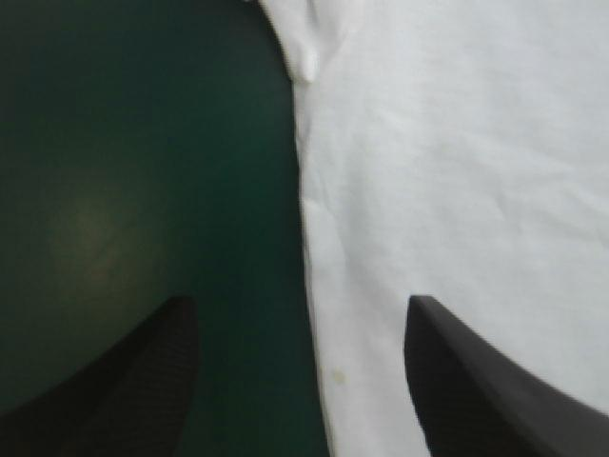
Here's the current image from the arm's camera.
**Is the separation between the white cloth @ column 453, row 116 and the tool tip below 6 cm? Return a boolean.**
false

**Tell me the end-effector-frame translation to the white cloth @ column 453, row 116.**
right 4.7 cm / up 4.6 cm / forward 4.6 cm

